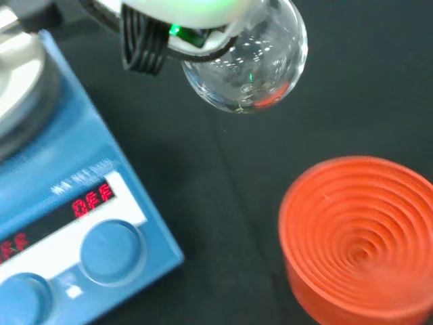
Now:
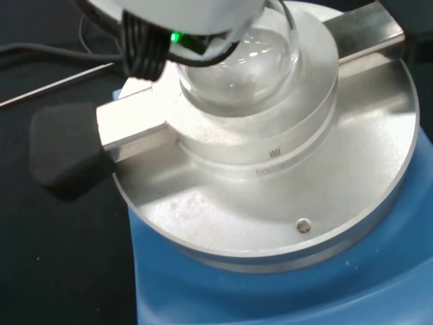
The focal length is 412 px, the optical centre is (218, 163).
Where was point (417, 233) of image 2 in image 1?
[63, 125]
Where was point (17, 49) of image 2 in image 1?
out of view
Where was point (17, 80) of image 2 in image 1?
out of view
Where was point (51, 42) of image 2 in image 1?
out of view
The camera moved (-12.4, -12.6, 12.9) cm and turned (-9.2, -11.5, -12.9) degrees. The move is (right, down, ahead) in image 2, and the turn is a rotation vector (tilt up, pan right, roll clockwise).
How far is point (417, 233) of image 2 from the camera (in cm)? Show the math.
In image 1: (63, 125)
Lens distortion: small
With the camera's turn undone = (63, 125) rotated by (9.2, 11.5, 12.9) degrees = (167, 36)
Shift in x = 167 - 417 = -250 px
Pixels from centre = 167 - 218 = -51 px
Depth = (focal length * move right - pixels from centre * move ahead) / shift = (412 * (-12.4) - (-51) * 12.9) / (-250) = (-5108.8 - (-657.9)) / (-250) = -4450.9 / (-250) = 17.8 cm
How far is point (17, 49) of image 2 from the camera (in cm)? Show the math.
In image 1: out of view, so can't triangulate
Estimated depth ≈ 36.0 cm
